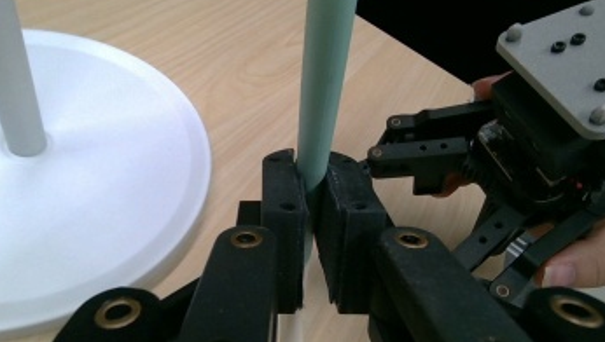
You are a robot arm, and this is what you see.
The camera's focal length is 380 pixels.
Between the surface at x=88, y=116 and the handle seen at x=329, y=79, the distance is 21 centimeters.
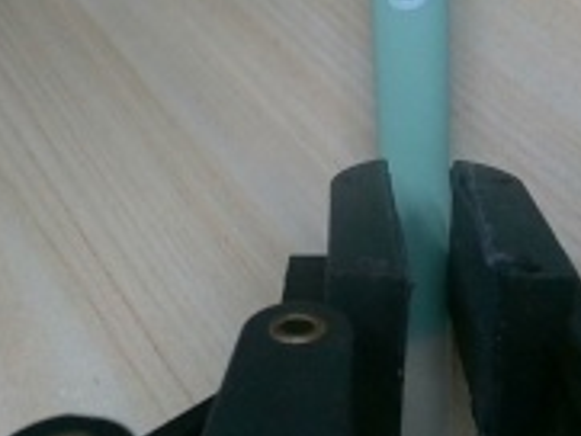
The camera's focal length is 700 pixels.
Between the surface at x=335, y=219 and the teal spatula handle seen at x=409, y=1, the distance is 6 centimeters.
